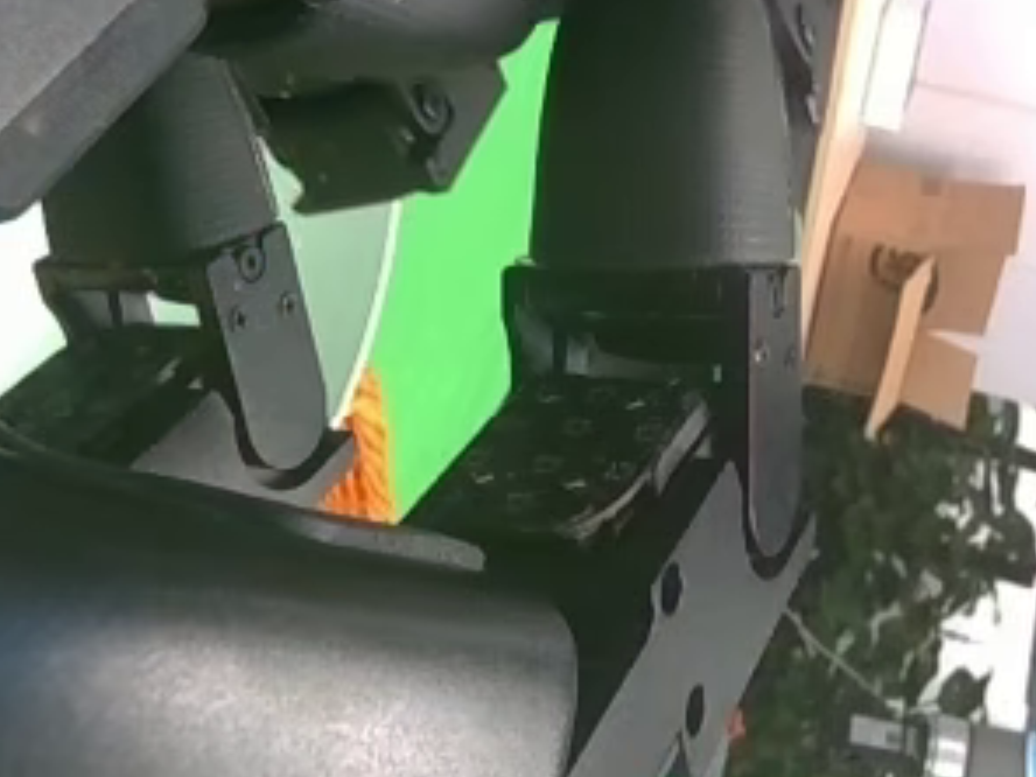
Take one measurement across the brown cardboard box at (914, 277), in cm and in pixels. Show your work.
Real span ~ 45.9 cm
Edge pixels: (881, 427), (936, 181)
Span in the image = sqrt((936 - 881)**2 + (427 - 181)**2) = 252 px
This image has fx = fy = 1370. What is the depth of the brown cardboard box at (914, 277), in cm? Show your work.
Distance from the camera = focal length * real span / span in the image = 1370 * 45.9 / 252 = 249.5 cm
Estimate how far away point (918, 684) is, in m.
4.374
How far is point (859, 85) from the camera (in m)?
2.229
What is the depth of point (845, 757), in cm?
127.1
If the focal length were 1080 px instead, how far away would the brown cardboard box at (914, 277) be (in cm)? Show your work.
Distance from the camera = focal length * real span / span in the image = 1080 * 45.9 / 252 = 196.7 cm
